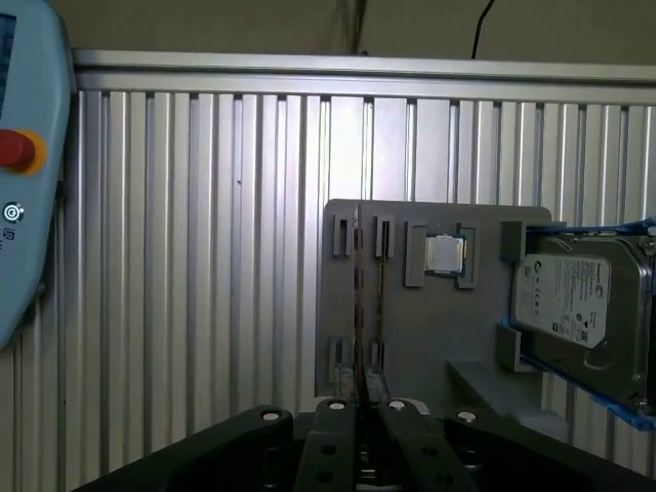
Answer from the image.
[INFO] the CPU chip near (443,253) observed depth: 35 centimeters
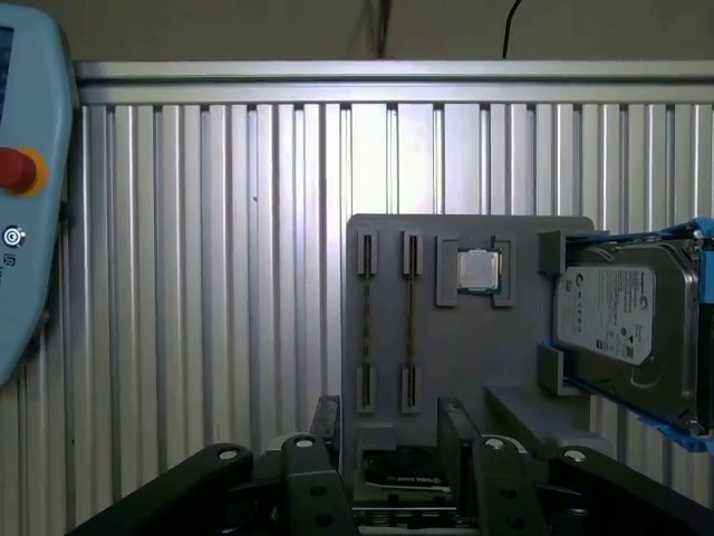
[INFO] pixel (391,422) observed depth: 37 centimeters
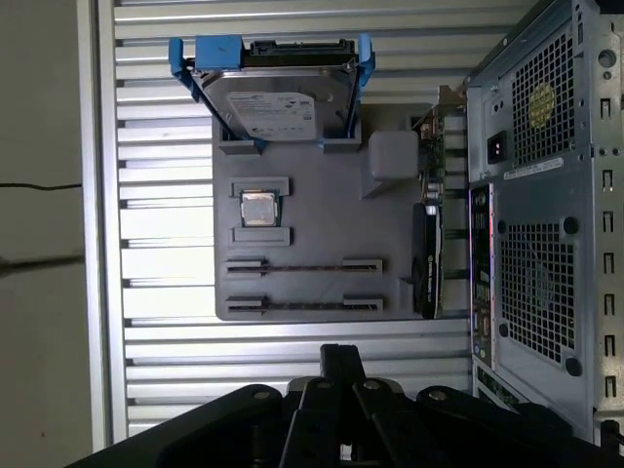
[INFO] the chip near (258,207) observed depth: 36 centimeters
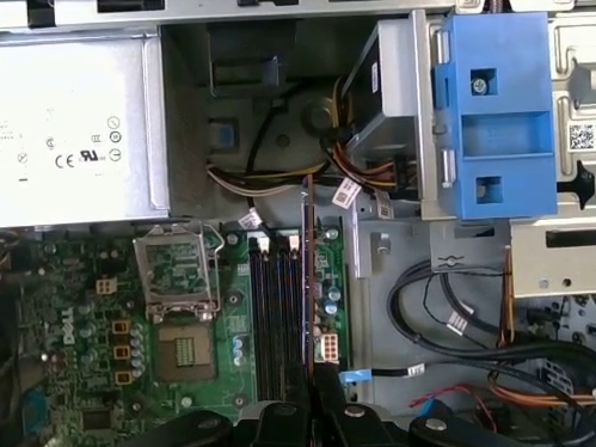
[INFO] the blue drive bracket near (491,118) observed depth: 20 centimeters
